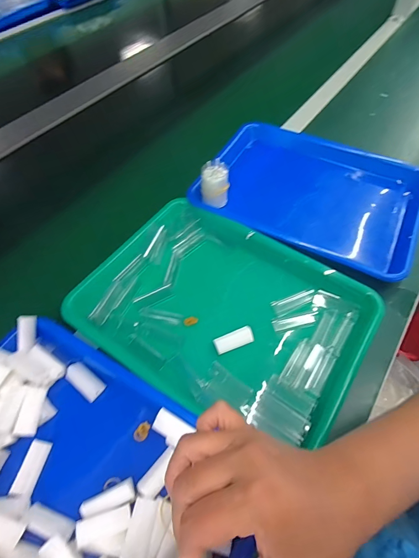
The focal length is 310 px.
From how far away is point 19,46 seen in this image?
135.7 centimetres

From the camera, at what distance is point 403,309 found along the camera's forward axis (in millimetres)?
414

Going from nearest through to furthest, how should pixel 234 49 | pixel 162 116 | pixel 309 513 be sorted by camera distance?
pixel 309 513
pixel 162 116
pixel 234 49

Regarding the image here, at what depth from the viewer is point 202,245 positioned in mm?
462

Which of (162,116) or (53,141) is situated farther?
(162,116)

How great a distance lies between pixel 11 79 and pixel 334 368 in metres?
1.810

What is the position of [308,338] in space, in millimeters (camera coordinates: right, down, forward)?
(122, 74, 388)

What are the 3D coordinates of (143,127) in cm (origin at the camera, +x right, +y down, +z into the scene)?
(-20.7, -48.0, 99.3)

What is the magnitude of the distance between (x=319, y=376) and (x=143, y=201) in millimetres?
841

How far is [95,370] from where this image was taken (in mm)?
358

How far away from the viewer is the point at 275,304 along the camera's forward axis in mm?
420

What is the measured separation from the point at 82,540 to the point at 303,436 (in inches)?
8.45

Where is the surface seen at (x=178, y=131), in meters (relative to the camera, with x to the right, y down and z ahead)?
(-0.101, -0.476, 1.012)

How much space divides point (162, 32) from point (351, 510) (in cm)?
172.6

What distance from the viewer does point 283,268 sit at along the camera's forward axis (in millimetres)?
439

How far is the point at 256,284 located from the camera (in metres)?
0.436

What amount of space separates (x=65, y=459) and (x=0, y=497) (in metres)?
0.060

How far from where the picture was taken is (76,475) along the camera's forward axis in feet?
1.096

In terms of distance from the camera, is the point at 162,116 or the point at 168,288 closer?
the point at 168,288

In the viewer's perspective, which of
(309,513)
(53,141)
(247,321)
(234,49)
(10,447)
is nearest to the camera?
(309,513)

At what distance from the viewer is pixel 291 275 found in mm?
434

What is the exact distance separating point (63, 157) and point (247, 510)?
3.218 feet

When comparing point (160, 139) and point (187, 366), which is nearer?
point (187, 366)
